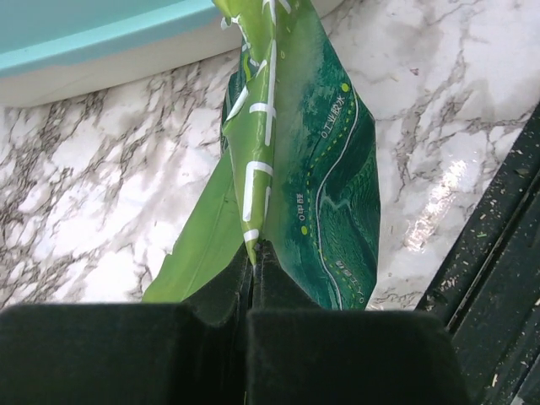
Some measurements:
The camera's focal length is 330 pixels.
The spot at (335, 64) closer than 0.5 metres to the lens?
=> yes
What's the camera depth reading for the spot at (125, 50)? A rough figure will do. Tell me briefly.
=> About 0.26 metres from the camera.
What distance separates the spot at (194, 71) from the spot at (46, 108)? A rough figure will do. Tell me briefly.
=> About 0.17 metres, straight-line.
depth check: the spot at (320, 153) beyond the spot at (194, 71)?
=> no
Guess how far the spot at (46, 108) is from the lens. A rough figure will do. Tell me briefly.
=> About 0.35 metres from the camera.
Need depth of the spot at (78, 186) from the camera. A rough figure will do. Tell me briefly.
=> Approximately 0.33 metres.
please estimate depth for the spot at (456, 58)
A rough figure will do. Tell me briefly.
=> 0.31 metres, roughly.
I'd like to know the distance between the spot at (320, 153) and the spot at (335, 64). A rough figure will do. Answer in a sentence.
=> I get 0.05 metres.
